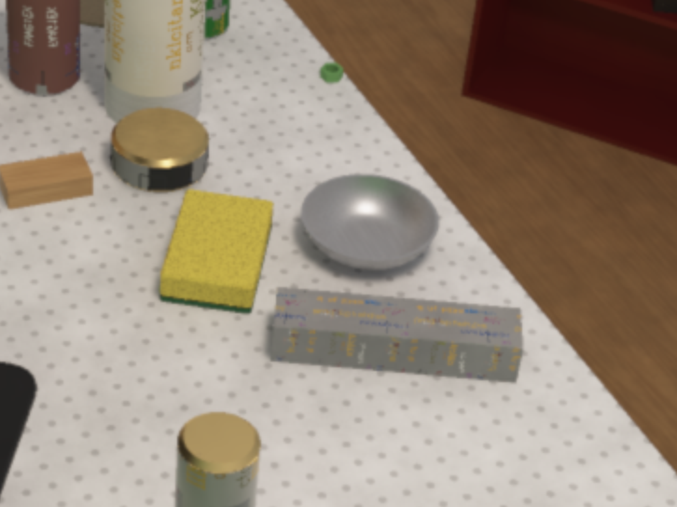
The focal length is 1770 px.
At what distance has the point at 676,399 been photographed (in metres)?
2.589

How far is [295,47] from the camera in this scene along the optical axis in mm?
1705

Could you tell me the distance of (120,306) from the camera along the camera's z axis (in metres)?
1.397

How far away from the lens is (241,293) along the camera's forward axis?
1389 mm

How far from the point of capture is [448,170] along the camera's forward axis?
2.970 meters

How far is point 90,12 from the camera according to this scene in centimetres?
171.5

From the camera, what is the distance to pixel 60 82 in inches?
62.98

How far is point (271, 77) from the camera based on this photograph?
1.662 metres

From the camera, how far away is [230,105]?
162.2 centimetres
